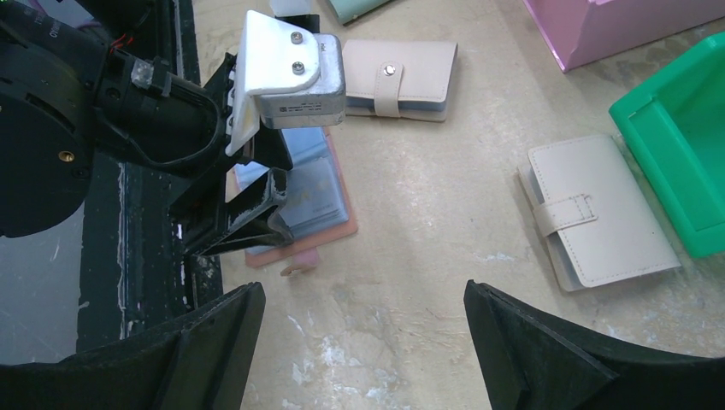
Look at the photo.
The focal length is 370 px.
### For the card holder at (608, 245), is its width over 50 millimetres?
Yes.

